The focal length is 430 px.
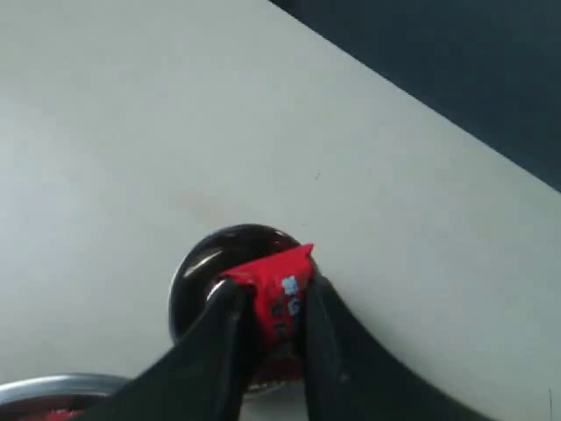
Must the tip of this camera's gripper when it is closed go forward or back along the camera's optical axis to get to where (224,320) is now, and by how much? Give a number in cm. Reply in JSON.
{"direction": "back", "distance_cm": 3.0}

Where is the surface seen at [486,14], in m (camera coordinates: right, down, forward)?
(0.232, -0.200, 0.490)

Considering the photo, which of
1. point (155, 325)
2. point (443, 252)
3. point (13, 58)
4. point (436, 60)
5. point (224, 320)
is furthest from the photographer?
point (436, 60)

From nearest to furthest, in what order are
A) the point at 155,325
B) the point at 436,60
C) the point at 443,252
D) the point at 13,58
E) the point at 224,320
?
the point at 224,320 → the point at 155,325 → the point at 443,252 → the point at 13,58 → the point at 436,60

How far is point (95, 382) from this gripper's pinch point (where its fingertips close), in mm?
122

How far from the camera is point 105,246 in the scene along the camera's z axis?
25.6 centimetres

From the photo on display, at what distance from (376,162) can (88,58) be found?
21.4cm

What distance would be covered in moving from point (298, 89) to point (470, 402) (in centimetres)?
22.3

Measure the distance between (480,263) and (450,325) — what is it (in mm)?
46

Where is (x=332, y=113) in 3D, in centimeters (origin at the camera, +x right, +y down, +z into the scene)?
(3.8, -5.6, 30.8)

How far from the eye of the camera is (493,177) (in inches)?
11.79

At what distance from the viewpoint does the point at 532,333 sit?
0.851 ft

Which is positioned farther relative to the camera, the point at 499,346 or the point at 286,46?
the point at 286,46

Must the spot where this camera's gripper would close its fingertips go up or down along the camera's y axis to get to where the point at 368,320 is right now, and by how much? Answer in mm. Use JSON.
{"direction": "down", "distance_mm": 43}

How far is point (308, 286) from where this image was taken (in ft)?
0.357

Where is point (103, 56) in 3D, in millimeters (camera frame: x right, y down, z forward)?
(-124, -96, 308)

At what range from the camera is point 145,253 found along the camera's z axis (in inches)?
10.09

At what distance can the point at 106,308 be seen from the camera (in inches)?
9.54

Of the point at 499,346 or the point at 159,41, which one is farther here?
the point at 159,41

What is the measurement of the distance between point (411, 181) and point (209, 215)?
0.137m

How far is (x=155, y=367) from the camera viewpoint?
0.073 meters

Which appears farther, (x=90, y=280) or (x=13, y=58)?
(x=13, y=58)

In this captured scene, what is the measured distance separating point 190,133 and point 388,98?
14.5 centimetres

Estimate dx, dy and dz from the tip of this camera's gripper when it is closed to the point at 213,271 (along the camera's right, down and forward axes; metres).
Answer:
(-0.025, -0.001, 0.050)

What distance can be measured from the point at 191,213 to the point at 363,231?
4.29 inches

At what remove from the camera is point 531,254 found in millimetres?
279

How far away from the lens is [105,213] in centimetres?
26.4
